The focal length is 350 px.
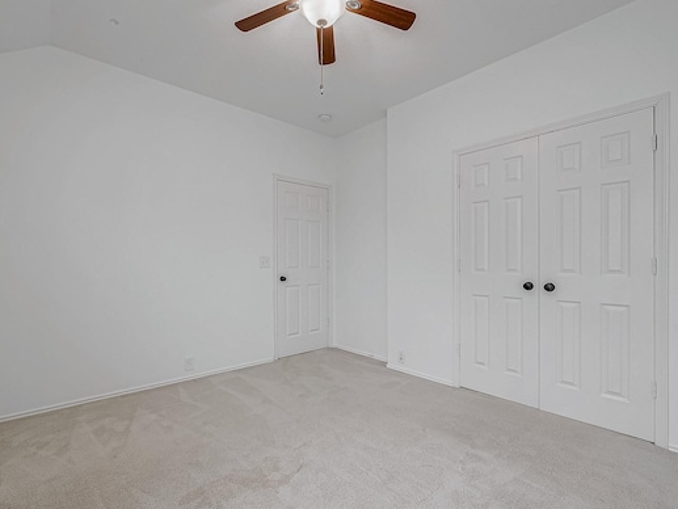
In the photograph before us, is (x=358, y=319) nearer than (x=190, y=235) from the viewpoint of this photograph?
No

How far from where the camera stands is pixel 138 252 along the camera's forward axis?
2968 millimetres

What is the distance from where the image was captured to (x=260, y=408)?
263 cm

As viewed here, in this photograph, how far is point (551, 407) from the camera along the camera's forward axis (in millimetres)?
2621

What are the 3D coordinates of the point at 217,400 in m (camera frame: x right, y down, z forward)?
(-1.00, 1.19, 2.76)

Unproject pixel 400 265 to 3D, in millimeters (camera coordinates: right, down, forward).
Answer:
(614, 120, 3594)

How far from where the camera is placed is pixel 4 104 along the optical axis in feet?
7.89

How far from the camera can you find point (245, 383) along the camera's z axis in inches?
124

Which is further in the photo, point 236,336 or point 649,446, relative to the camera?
point 236,336

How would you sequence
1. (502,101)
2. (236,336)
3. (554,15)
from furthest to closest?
(236,336) > (502,101) > (554,15)

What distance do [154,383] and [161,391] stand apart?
148mm

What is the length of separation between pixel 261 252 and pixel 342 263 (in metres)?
1.14

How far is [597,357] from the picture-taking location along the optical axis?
243 centimetres

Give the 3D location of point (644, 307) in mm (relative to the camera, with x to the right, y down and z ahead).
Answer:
(1892, 335, 2268)

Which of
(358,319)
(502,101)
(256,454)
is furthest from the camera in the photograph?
(358,319)

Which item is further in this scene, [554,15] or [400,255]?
[400,255]

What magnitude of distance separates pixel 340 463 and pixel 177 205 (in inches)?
101

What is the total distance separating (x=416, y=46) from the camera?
8.81ft

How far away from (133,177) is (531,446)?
3564mm

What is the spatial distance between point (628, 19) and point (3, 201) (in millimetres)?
4324

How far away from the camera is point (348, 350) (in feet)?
14.3

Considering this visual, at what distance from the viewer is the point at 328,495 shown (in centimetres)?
166

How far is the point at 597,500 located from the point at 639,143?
2.06 metres
